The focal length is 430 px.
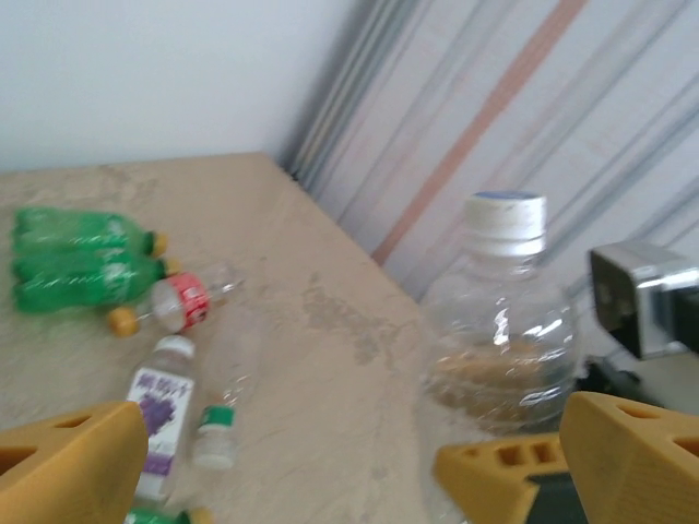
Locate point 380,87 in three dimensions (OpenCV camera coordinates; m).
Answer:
(0.066, -0.320, 0.793)

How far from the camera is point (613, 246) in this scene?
0.633 ft

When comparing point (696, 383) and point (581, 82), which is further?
point (581, 82)

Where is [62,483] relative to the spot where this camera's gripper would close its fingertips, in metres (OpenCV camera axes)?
(-0.048, 0.003, -0.024)

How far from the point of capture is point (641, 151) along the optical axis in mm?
594

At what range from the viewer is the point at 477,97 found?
27.63 inches

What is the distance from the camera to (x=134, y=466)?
0.298 ft

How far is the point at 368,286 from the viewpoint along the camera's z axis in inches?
29.40

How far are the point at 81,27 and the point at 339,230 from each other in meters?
0.50

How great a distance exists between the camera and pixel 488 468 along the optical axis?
158 mm

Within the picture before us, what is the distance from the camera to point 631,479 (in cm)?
7.1

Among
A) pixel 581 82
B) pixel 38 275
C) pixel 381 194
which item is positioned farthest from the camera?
pixel 381 194

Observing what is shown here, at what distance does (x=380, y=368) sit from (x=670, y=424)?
56.2cm

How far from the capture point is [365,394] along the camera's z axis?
570 mm

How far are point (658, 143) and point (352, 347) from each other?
0.51 m

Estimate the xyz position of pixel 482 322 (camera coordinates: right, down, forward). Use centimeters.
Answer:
(5.6, 2.6, 17.3)

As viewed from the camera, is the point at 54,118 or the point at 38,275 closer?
the point at 38,275

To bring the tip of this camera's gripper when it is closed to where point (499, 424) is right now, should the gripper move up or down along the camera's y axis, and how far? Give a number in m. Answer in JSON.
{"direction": "down", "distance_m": 0.034}

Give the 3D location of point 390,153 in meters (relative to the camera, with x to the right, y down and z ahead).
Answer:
(0.087, -0.203, 0.815)

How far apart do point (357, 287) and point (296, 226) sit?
15.8cm

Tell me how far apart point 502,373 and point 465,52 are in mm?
663

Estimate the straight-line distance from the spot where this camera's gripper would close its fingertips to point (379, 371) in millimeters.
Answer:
537

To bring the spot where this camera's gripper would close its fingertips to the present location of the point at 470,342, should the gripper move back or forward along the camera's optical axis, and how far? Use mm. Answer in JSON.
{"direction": "forward", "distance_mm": 81}

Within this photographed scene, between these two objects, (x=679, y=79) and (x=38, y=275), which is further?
(x=679, y=79)

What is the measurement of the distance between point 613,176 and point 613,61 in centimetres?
15.9

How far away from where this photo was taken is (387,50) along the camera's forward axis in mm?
767

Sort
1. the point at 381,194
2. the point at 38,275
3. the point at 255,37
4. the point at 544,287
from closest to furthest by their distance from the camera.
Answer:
the point at 544,287 < the point at 38,275 < the point at 255,37 < the point at 381,194
